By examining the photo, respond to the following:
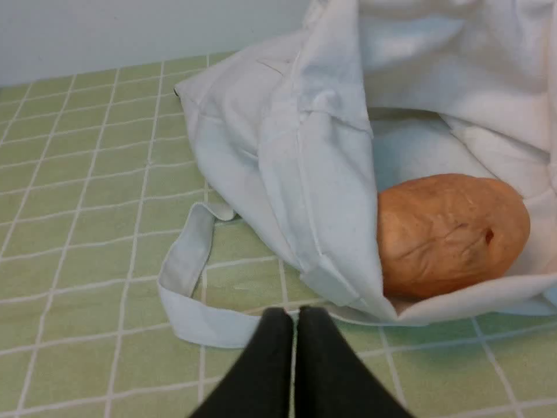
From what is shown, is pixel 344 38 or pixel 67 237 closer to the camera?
pixel 344 38

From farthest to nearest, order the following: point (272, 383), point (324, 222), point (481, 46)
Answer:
1. point (481, 46)
2. point (324, 222)
3. point (272, 383)

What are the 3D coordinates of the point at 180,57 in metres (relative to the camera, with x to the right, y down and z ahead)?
(-0.102, -0.157, 0.548)

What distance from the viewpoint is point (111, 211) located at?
0.37 metres

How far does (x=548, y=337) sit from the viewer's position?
25.7cm

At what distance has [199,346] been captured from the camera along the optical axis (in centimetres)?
28.0

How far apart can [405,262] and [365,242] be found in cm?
2.3

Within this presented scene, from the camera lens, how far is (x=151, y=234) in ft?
1.15

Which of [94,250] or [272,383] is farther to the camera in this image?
[94,250]

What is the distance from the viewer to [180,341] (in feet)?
0.93

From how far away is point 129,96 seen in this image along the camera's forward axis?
19.75 inches

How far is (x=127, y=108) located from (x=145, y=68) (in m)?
0.08

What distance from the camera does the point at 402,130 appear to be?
1.280ft

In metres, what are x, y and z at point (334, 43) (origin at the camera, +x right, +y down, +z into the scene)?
(0.029, -0.085, 0.271)

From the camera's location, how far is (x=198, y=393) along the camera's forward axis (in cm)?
25.9

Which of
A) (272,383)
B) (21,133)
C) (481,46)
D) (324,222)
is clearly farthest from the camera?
(21,133)

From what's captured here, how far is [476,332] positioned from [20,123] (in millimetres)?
426

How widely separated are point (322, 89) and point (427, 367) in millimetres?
147

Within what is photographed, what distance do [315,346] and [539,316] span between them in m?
0.21

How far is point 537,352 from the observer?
0.25 metres

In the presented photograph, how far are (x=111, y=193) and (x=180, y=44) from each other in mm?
216

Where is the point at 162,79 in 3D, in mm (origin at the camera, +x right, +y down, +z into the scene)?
(-115, -128, 521)

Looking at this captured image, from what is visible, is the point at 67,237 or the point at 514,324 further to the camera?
the point at 67,237
